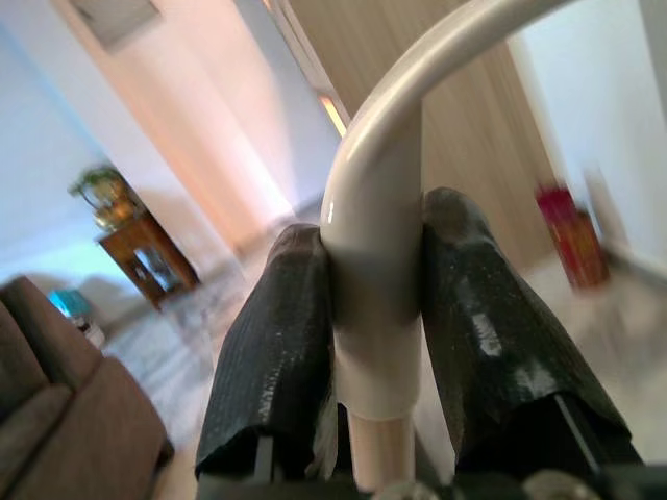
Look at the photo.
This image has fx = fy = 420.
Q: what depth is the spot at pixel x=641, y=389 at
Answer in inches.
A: Around 33.7 in.
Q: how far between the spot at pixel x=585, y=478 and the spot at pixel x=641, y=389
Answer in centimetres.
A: Around 99.5 cm.
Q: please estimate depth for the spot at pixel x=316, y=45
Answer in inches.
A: Around 40.2 in.
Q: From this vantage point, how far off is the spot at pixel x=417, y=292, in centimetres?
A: Around 8.9 cm.
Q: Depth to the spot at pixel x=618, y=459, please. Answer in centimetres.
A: Around 8.2 cm.
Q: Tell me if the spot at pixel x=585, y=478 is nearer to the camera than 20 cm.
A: Yes.
